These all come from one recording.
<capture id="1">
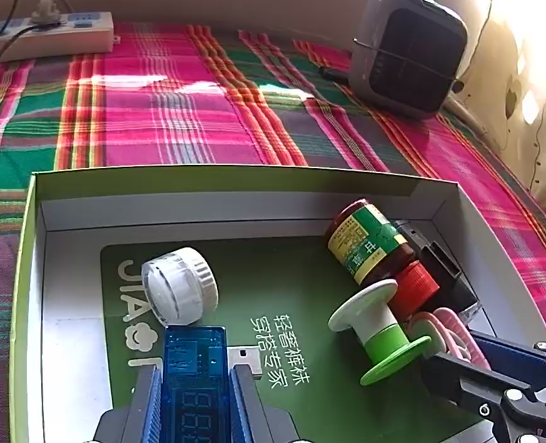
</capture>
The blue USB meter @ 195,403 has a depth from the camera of 10.7 cm.
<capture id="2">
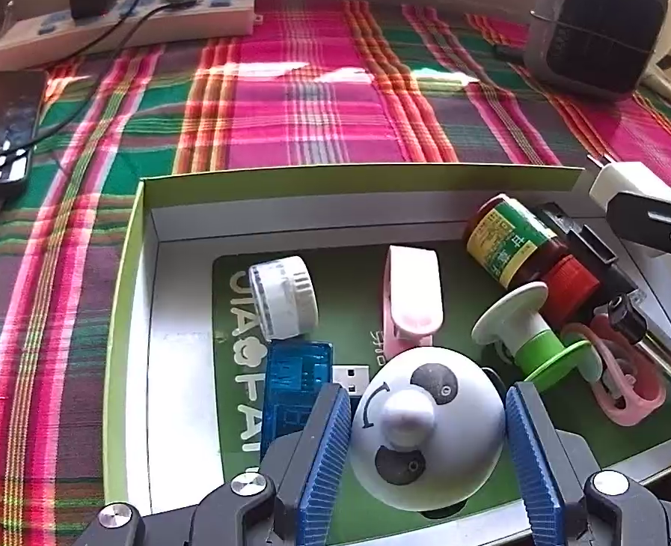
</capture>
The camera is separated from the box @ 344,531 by 12.3 cm.
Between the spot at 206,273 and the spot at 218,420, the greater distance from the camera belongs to the spot at 206,273.
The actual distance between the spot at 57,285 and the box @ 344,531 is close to 15.0 cm.
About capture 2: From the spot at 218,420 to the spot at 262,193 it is 8.9 cm.
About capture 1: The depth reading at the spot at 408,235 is 19.4 cm.
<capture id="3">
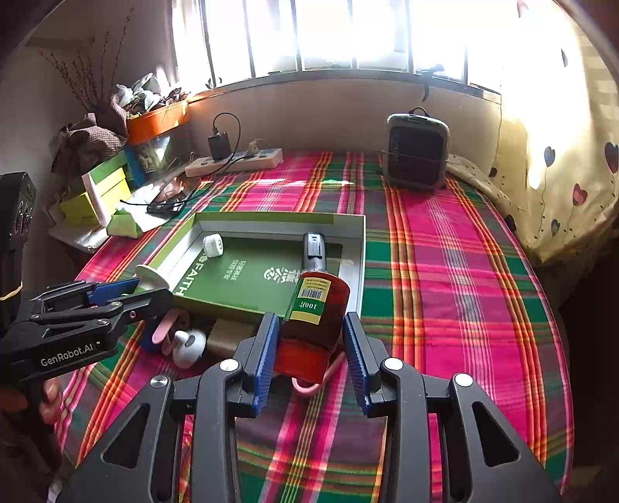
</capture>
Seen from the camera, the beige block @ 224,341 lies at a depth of 18.2 cm.
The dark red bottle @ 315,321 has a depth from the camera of 11.0 cm.
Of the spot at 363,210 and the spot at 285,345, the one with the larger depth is the spot at 363,210.
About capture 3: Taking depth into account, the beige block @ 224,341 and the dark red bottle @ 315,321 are 11.0 cm apart.
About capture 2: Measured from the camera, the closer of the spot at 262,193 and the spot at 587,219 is the spot at 262,193.
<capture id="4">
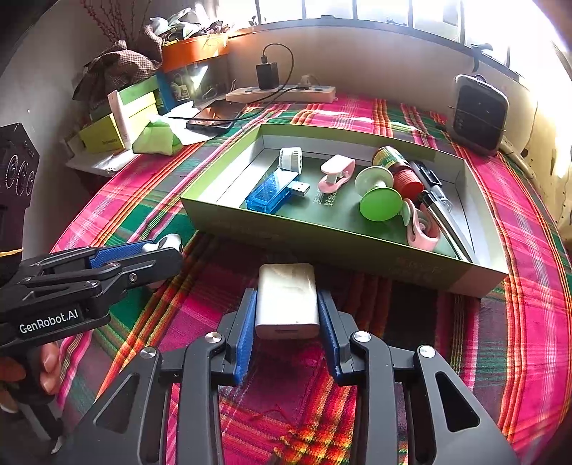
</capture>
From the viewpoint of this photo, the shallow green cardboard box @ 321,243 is 12.7 cm away.
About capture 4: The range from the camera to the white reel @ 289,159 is 19.1 cm.
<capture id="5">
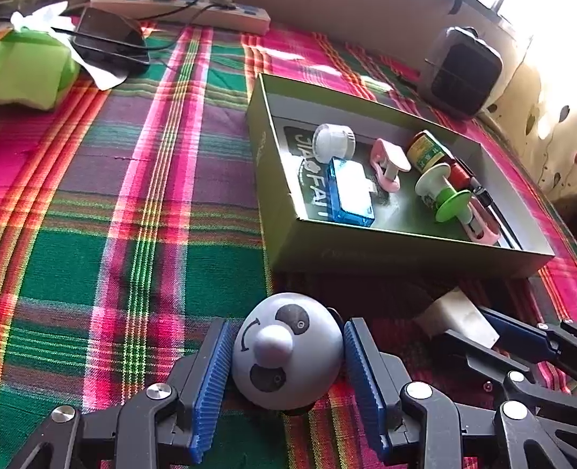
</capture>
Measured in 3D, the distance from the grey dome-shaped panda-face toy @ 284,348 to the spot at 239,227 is 7.7 cm.
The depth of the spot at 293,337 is 10.9 cm.
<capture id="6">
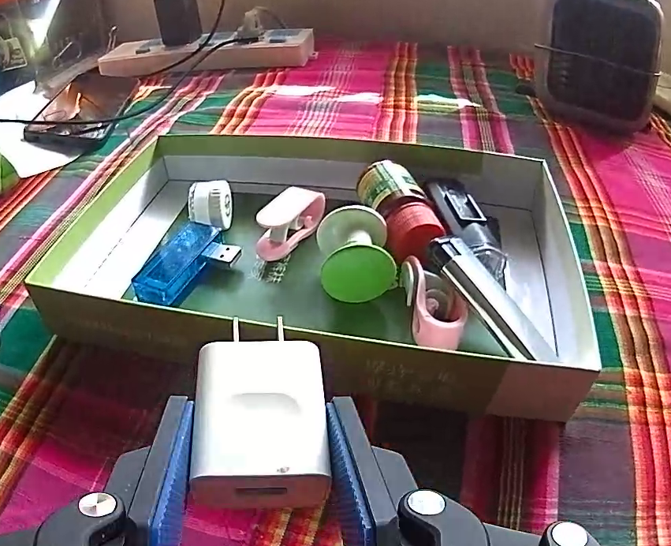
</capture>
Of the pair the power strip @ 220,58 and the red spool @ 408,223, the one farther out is the power strip.
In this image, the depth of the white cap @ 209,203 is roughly 24.5 cm.
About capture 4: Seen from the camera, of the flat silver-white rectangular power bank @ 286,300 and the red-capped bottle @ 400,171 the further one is the red-capped bottle.
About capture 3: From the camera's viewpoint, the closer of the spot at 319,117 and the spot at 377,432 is the spot at 377,432.
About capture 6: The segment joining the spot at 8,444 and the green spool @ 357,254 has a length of 17.1 cm.
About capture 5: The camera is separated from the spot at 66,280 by 11.6 cm.
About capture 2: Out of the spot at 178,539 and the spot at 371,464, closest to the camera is the spot at 178,539.
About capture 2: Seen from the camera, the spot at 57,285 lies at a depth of 17.4 cm.
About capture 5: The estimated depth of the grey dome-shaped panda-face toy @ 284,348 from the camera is 10.3 cm.
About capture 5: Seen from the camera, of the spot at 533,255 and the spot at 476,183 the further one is the spot at 476,183.
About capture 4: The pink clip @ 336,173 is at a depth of 16.8 cm.
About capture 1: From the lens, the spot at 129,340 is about 12.9 cm away.
